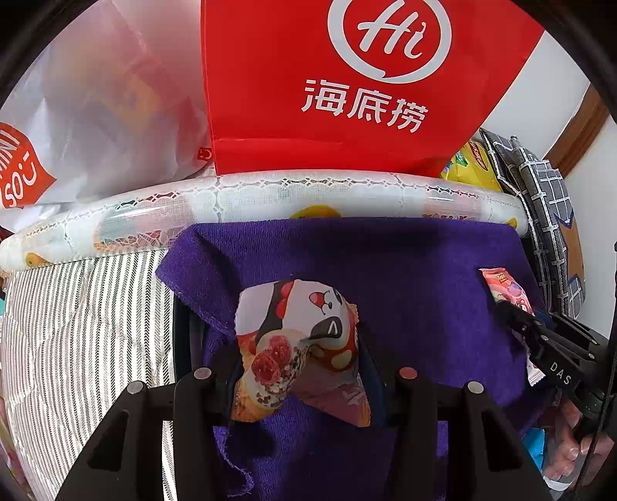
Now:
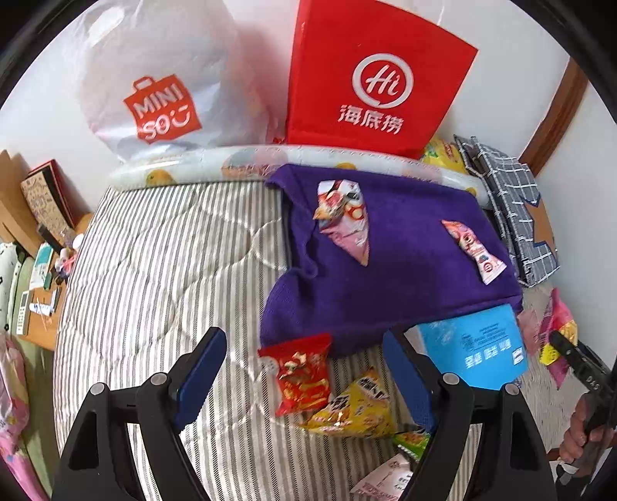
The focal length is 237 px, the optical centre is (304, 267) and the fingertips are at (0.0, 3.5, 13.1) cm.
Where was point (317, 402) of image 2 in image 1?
out of view
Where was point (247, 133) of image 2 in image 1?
[136, 162]
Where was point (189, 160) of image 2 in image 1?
[54, 236]
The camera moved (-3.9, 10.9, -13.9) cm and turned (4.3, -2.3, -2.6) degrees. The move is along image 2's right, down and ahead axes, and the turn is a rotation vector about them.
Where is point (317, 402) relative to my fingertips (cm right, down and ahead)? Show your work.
Same point in image 1: out of view, so can't triangulate
Depth by eye ~ 15.8 cm
Right of the camera ~ 1.0 cm
Down from the camera ~ 10.3 cm
Offset = (right, down, depth) - fingertips = (1.0, 10.3, 15.8) - (0.0, 3.5, 13.1) = (1.0, 6.8, 2.7) cm
Between the fingers? no
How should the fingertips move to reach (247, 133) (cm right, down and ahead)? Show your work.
Same point in image 1: (136, 162)
Lens distortion: too large to triangulate
Depth by eye ~ 27.5 cm
Right of the camera ~ -7.7 cm
Down from the camera ~ -17.9 cm
Offset = (right, down, depth) - fingertips = (-7.7, -17.9, 27.5) - (0.0, 3.5, 13.1) = (-7.7, -21.4, 14.4) cm
Between the fingers? no
